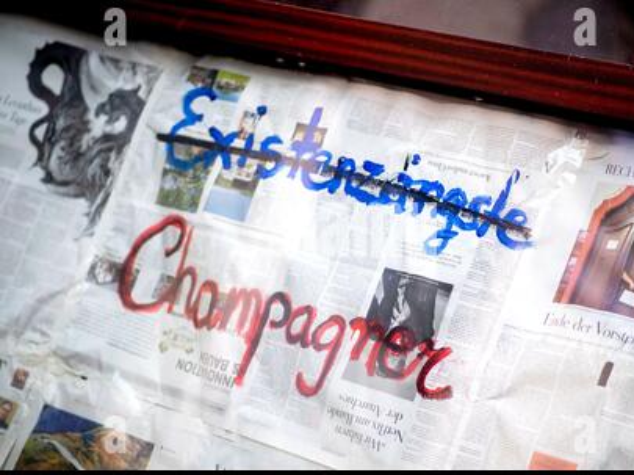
Q: distance from camera to the red graffiti writing?
1: 119.2 centimeters 2: 65.3 centimeters
A: 1
Q: What is the longest dimension of the red graffiti writing?
1: 17.5 centimeters 2: 36.3 centimeters
A: 2
Q: The word existenzängste in blue — real length?
1: 66.7 centimeters 2: 37.6 centimeters 3: 12.0 centimeters 4: 21.2 centimeters
A: 2
